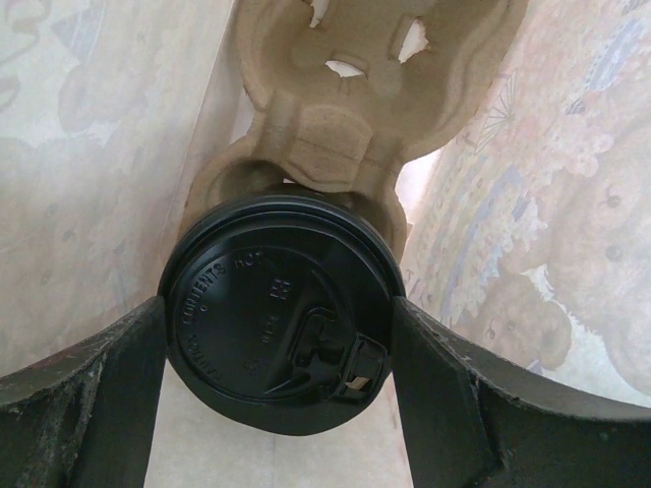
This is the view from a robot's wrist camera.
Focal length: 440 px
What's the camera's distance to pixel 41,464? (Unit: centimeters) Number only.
6.4
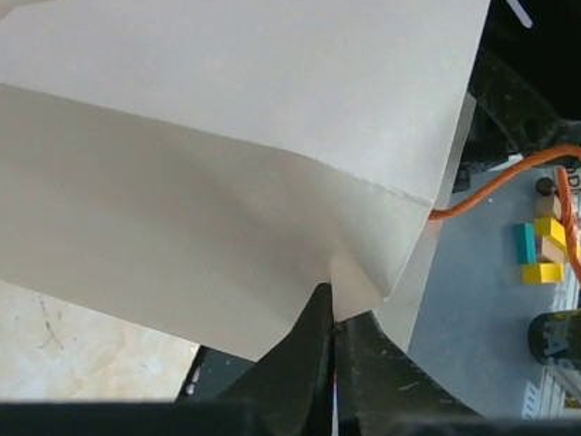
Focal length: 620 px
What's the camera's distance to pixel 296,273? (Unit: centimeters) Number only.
13.5
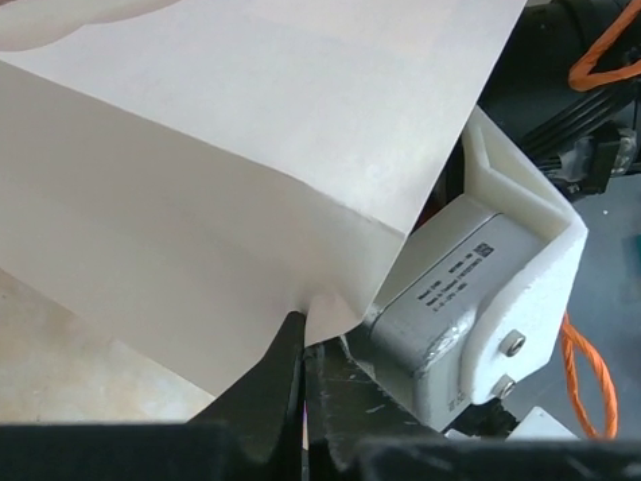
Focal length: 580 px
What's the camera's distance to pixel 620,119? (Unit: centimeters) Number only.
16.8
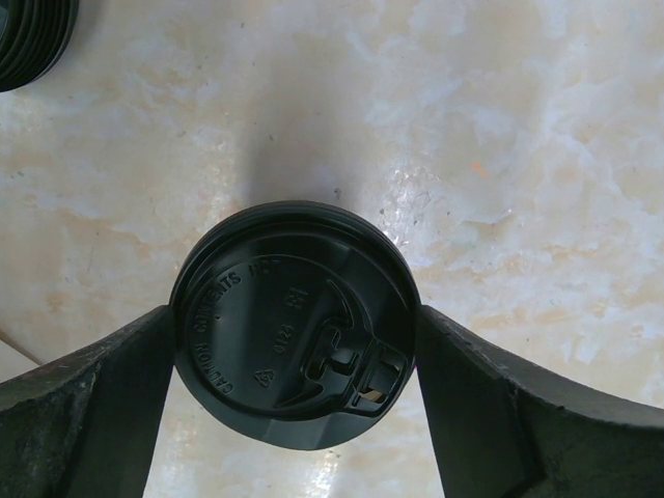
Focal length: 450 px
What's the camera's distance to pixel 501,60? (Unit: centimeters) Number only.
22.5
